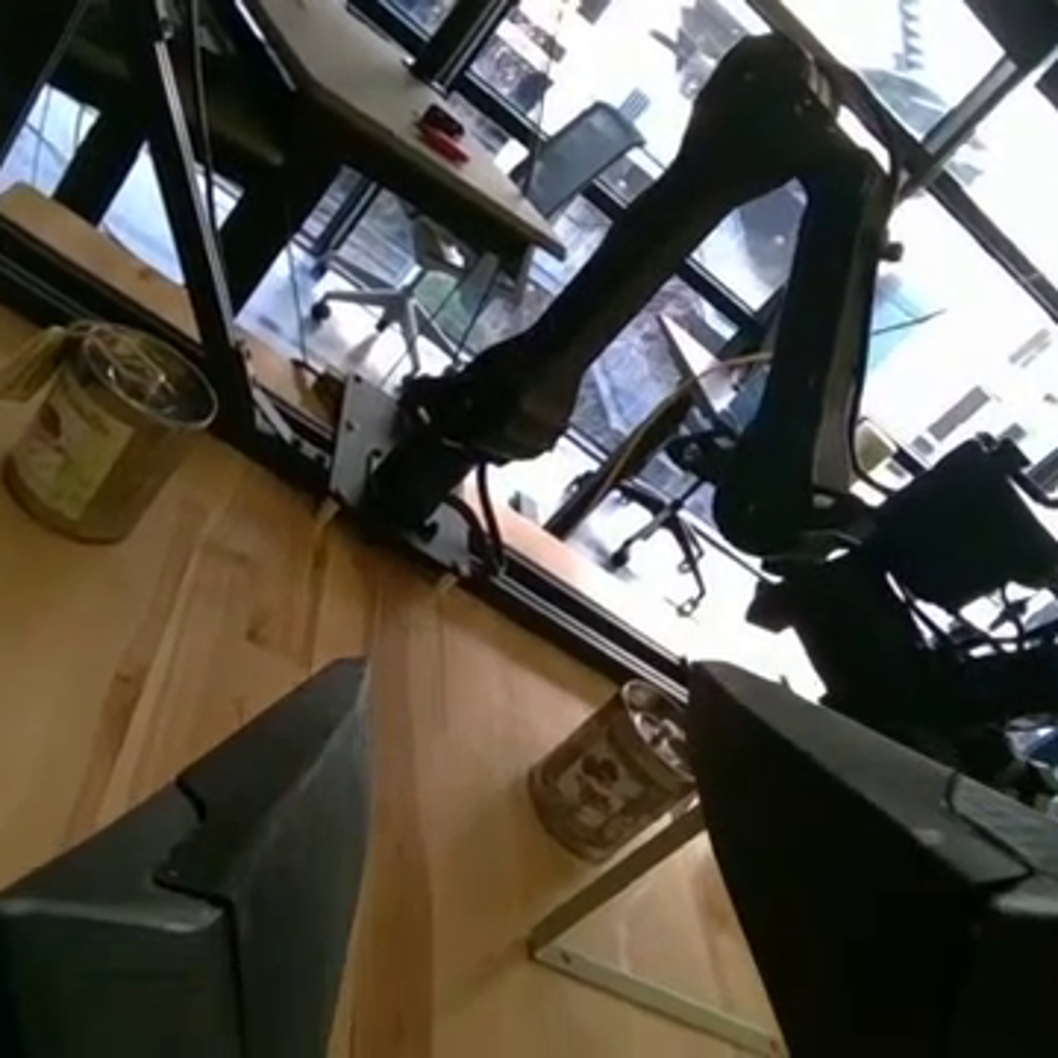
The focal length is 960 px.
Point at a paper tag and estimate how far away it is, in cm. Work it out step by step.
Position in the image: (72, 445)
Opposite edges: (33, 426), (108, 473)
Apparent size = sqrt((108 - 33)^2 + (473 - 426)^2) = 89 px
Physical size ≈ 4.5 cm
Depth = focal length * physical size / apparent size = 960 * 4.5 / 89 = 48.5 cm
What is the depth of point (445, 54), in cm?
151.7
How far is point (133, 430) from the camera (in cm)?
47.1
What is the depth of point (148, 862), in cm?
6.1
